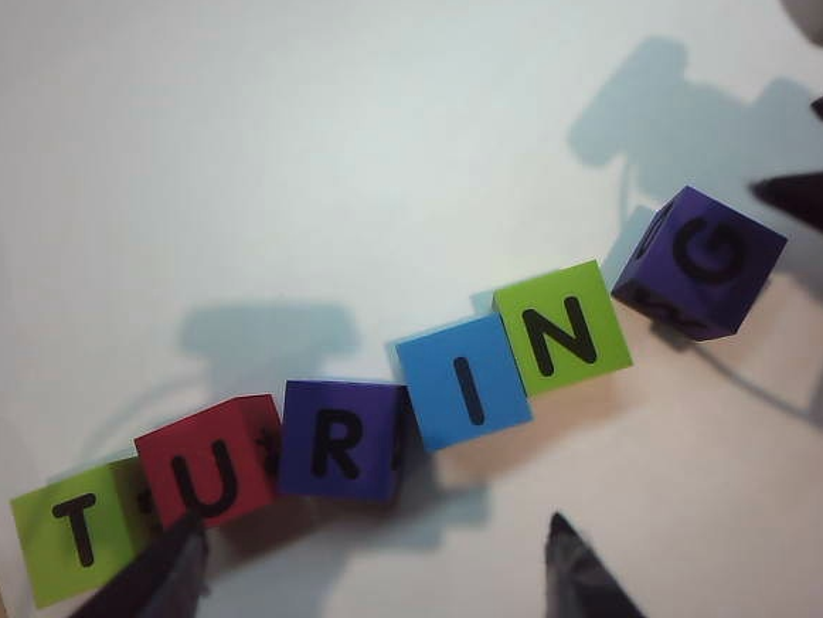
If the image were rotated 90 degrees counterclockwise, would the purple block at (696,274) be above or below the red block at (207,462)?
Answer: above
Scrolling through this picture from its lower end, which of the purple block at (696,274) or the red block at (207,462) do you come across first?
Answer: the red block
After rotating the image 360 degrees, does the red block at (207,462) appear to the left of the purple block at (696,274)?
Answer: yes
